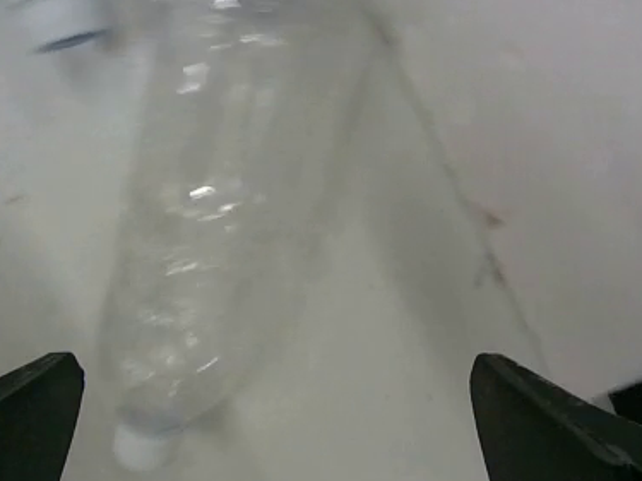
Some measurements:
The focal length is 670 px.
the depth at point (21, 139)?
It's 29.7 centimetres away.
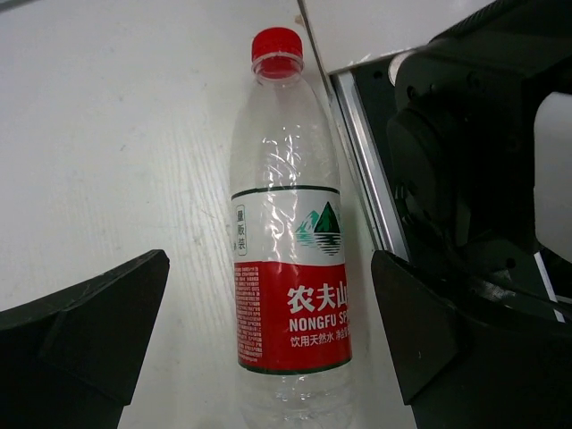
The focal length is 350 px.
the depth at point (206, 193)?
It's 23.6 centimetres away.
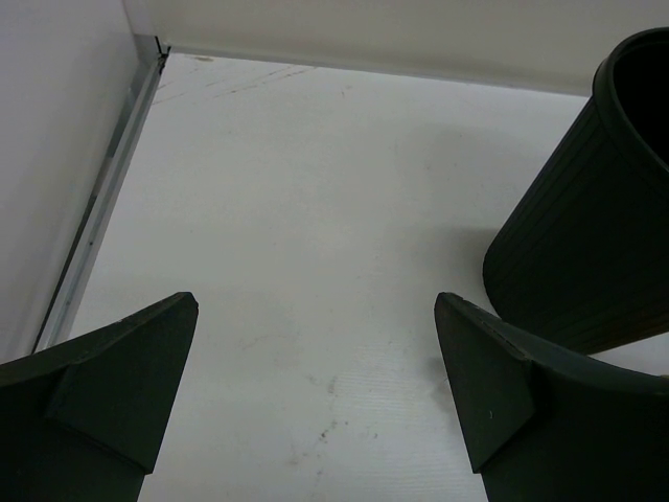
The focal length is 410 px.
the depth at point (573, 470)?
It's 7.1 centimetres away.
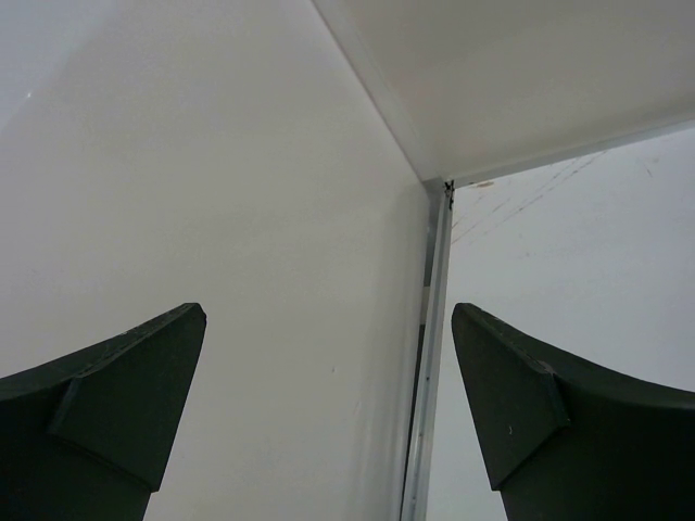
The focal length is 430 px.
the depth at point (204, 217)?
It's 37.5 centimetres away.
